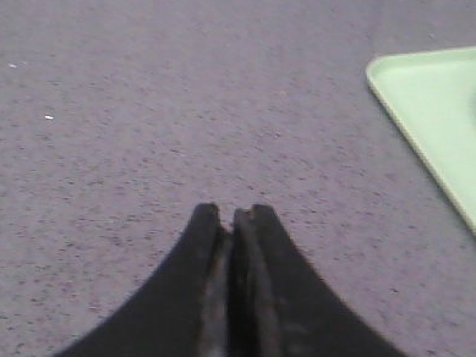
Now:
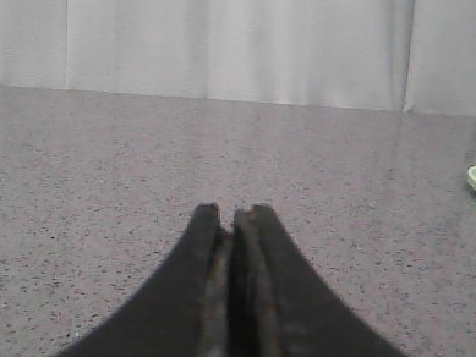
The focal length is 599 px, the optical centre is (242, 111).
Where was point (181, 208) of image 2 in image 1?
[89, 175]
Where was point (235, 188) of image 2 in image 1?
[142, 133]
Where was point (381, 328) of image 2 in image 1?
hidden
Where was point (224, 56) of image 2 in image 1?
out of view
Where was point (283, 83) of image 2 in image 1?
out of view
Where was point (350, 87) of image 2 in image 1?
out of view
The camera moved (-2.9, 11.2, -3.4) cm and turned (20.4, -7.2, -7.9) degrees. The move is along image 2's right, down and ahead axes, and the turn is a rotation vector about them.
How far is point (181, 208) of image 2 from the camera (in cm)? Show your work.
Match in image 1: (89, 175)
Lens distortion: small
Without the rotation = (89, 175) rotated by (-20.4, 7.2, 7.9) degrees = (133, 385)
Shift in y = 385 - 208 = 177 px
Pixels from centre = 385 - 111 = 274 px
Depth = (focal length × move down - pixels from centre × move ahead) / shift = (599 × 11.2 - 274 × (-3.4)) / 177 = (6708.8 - (-931.6)) / 177 = 7640.4 / 177 = 43.2 cm
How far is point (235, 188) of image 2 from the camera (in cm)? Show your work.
Match in image 1: (142, 133)
Lens distortion: small
Without the rotation = (142, 133) rotated by (-20.4, 7.2, 7.9) degrees = (196, 347)
Shift in y = 347 - 188 = 159 px
Pixels from centre = 347 - 111 = 236 px
Depth = (focal length × move down - pixels from centre × move ahead) / shift = (599 × 11.2 - 236 × (-3.4)) / 159 = (6708.8 - (-802.4)) / 159 = 7511.2 / 159 = 47.2 cm
